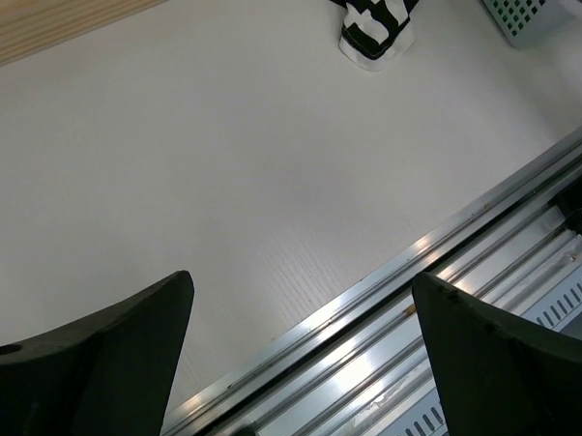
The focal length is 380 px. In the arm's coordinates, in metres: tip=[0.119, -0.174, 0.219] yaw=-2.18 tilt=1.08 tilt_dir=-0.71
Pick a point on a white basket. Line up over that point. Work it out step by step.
White basket: at (525, 19)
Going straight down, the gripper lands at: (265, 300)
Error right in the picture ≈ 0.277 m
Error up in the picture ≈ 0.314 m
Picture right, in the arm's axes = (cos(yaw), sin(yaw)) = (cos(-2.18), sin(-2.18)) = (-0.572, -0.820)
Picture up, in the arm's axes = (-sin(yaw), cos(yaw)) = (0.820, -0.572)
Move = error right * picture right + error up * picture up = 0.277 * (-0.572, -0.820) + 0.314 * (0.820, -0.572) = (0.099, -0.407) m
Target = tip + move = (0.119, -0.174) + (0.099, -0.407) = (0.218, -0.581) m
Distance to move = sqrt(0.099^2 + (-0.407)^2) = 0.419 m
Lined up before the move (within 0.02 m)? 0.419 >= 0.02, so no
